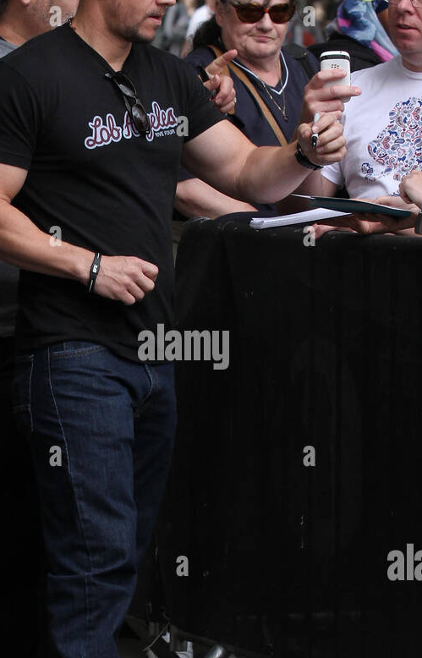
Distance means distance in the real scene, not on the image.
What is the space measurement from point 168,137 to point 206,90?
16.2 inches

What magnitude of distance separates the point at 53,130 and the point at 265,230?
0.71 metres

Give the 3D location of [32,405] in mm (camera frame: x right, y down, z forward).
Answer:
(-446, 191, 4016)

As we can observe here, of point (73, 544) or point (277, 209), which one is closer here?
point (73, 544)

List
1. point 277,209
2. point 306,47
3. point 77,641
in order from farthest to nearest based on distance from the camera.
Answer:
point 306,47 → point 277,209 → point 77,641

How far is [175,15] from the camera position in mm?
20116

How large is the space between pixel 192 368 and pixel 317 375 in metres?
0.54

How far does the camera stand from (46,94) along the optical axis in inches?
154

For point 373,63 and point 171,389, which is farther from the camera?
point 373,63

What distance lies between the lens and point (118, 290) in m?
3.89

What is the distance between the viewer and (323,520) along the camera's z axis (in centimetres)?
418

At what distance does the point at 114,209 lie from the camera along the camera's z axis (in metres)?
4.01

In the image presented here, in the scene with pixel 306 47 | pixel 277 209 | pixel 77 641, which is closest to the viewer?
pixel 77 641

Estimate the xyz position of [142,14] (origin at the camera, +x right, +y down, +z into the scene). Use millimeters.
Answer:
(-170, -779, 4022)

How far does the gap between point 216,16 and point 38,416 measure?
250 centimetres

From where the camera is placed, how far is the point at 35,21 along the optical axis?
458 cm

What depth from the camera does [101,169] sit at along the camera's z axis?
3.97 meters

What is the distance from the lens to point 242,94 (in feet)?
18.2

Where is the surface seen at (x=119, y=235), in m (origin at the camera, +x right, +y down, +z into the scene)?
(-0.23, -0.23, 4.01)

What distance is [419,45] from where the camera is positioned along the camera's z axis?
481 cm

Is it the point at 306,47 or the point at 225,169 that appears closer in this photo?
the point at 225,169

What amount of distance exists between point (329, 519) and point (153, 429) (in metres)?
0.51

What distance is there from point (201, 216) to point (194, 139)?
0.48 m
